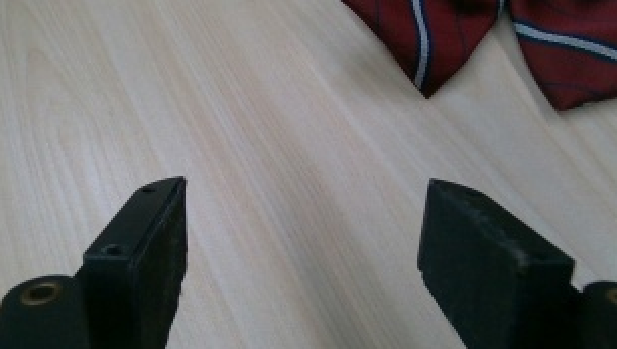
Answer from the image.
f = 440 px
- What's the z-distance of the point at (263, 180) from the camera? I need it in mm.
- 185 mm or so.
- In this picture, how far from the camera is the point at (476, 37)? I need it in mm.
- The depth is 190 mm.
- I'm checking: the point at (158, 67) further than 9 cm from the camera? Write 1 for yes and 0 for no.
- 1
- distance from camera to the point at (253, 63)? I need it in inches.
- Roughly 8.0 in.
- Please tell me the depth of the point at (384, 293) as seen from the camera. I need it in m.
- Roughly 0.167 m from the viewpoint.
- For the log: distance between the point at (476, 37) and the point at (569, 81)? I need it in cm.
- Around 3.9 cm.
